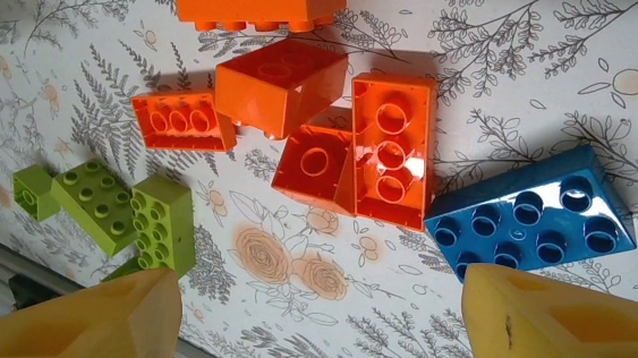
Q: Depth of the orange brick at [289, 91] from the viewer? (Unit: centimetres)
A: 15.1 cm.
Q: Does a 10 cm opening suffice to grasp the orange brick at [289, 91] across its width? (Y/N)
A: Y.
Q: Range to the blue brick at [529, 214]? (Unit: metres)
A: It's 0.151 m away.
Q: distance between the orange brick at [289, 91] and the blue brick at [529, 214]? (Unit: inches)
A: It comes to 3.7 in.
